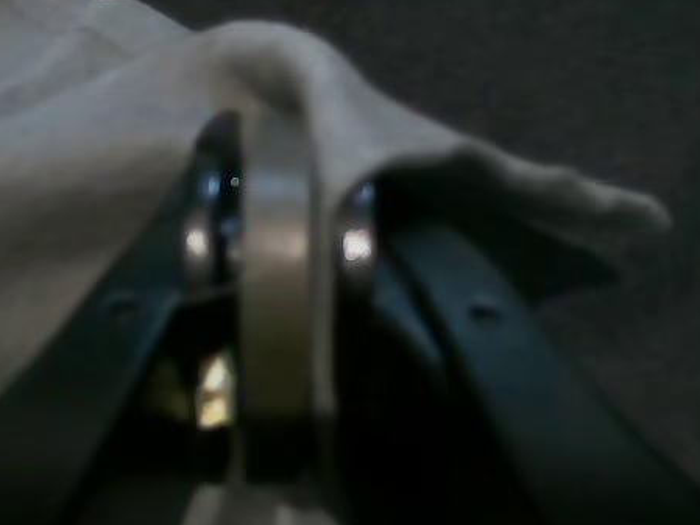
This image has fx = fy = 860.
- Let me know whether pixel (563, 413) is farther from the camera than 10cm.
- No.
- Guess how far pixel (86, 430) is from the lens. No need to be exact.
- 7cm.
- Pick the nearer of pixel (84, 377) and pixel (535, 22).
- Pixel (84, 377).
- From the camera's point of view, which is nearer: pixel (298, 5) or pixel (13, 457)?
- Pixel (13, 457).
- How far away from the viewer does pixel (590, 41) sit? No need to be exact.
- 22cm.
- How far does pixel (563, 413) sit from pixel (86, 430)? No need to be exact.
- 4cm.
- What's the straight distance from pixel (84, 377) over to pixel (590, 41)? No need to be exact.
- 18cm.
